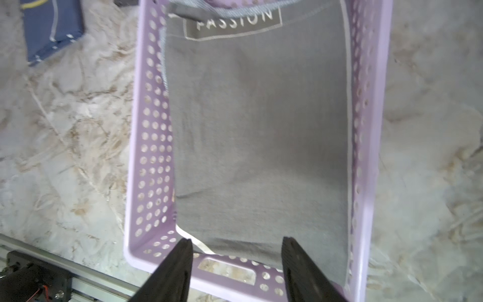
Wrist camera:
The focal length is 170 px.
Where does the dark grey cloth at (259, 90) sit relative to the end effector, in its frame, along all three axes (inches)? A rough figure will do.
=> Shift 1 inch right, 2 inches up and 5 inches forward.
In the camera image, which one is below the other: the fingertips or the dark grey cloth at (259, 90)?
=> The fingertips appear below the dark grey cloth at (259, 90) in the camera image.
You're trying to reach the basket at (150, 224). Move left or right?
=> It's left for the basket.
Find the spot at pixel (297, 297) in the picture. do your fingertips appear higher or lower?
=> The fingertips are higher in the picture.
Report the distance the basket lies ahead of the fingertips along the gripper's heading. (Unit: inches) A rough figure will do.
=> Something like 4 inches.
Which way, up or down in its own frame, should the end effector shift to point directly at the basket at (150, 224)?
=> In the end effector's frame, the vertical direction toward the basket at (150, 224) is down.
